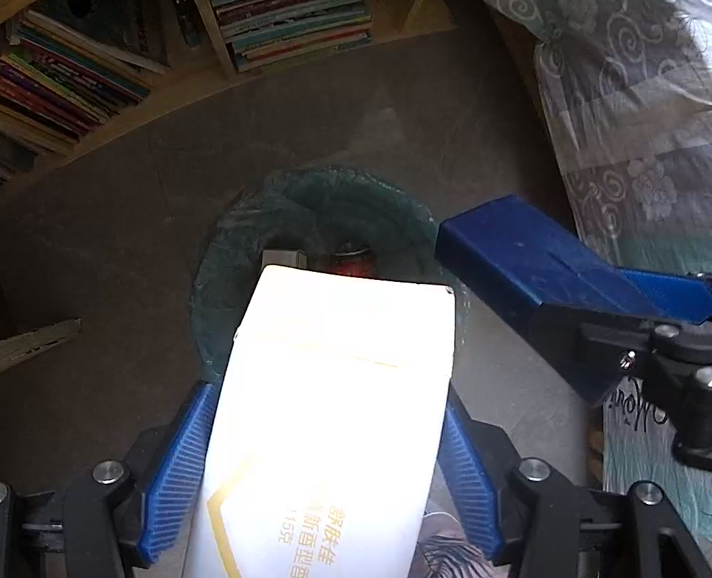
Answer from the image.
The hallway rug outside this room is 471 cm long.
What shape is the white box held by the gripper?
The white box is a rectangular block.

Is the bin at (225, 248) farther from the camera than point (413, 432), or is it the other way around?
the bin at (225, 248)

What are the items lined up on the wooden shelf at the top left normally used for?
Reading.

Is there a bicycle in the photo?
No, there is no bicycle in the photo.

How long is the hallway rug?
The hallway rug is 471 cm long.

